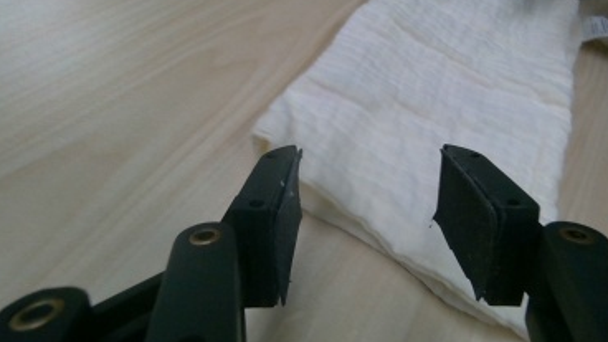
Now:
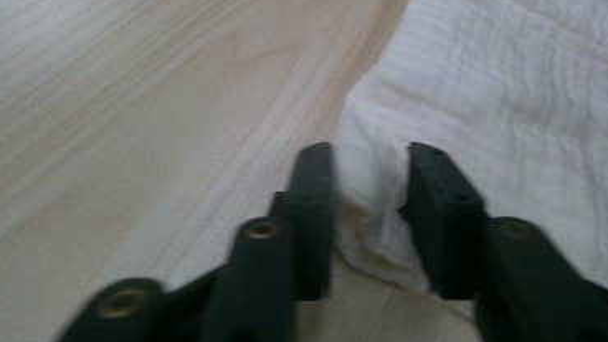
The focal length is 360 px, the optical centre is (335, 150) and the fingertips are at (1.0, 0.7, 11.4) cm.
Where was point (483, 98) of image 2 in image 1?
[379, 94]
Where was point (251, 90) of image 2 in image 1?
[220, 85]
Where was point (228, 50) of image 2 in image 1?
[207, 59]
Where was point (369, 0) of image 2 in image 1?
[313, 35]
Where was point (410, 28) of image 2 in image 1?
[333, 49]
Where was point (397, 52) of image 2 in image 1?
[322, 62]
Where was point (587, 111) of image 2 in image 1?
[458, 112]
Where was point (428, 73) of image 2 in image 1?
[341, 75]
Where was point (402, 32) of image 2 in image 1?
[327, 50]
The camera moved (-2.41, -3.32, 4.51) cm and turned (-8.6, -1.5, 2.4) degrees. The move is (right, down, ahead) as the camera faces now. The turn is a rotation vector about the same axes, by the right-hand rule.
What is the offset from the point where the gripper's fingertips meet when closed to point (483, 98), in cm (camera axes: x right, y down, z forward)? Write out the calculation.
In image 1: (379, 94)
Lens distortion: small
With the camera's turn undone = (379, 94) rotated by (8.6, 1.5, -2.4) degrees = (387, 34)
Shift in x = 387 - 483 = -96 px
Pixels from centre = 387 - 335 = 52 px
Depth = (focal length * move right - pixels from centre * move ahead) / shift = (360 * (-2.41) - 52 * 4.51) / (-96) = (-867.6 - 234.52) / (-96) = -1102.12 / (-96) = 11.5 cm
Right of the camera = (x - centre x) * depth / focal length = (483 - 335) * 11.5 / 360 = 4.7 cm
Down from the camera = (y - centre y) * depth / focal length = (98 - 150) * 11.5 / 360 = -1.7 cm
From the fingertips = (right, down, depth) - fingertips = (4.7, -1.7, 11.5) - (1.0, 0.7, 11.4) = (3.7, -2.4, 0.1) cm
Between the fingers? no
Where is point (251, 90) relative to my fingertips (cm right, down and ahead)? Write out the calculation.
In image 1: (220, 85)
Lens distortion: small
With the camera's turn undone = (220, 85) rotated by (8.6, 1.5, -2.4) degrees = (222, 33)
Shift in y = 33 - 90 = -57 px
Pixels from centre = 33 - 150 = -117 px
Depth = (focal length * move down - pixels from centre * move ahead) / shift = (360 * (-3.32) - (-117) * 4.51) / (-57) = (-1195.2 - (-527.67)) / (-57) = -667.53 / (-57) = 11.7 cm
Right of the camera = (x - centre x) * depth / focal length = (251 - 335) * 11.7 / 360 = -2.7 cm
Down from the camera = (y - centre y) * depth / focal length = (90 - 150) * 11.7 / 360 = -1.9 cm
From the fingertips = (right, down, depth) - fingertips = (-2.7, -1.9, 11.7) - (1.0, 0.7, 11.4) = (-3.7, -2.6, 0.3) cm
Between the fingers? no
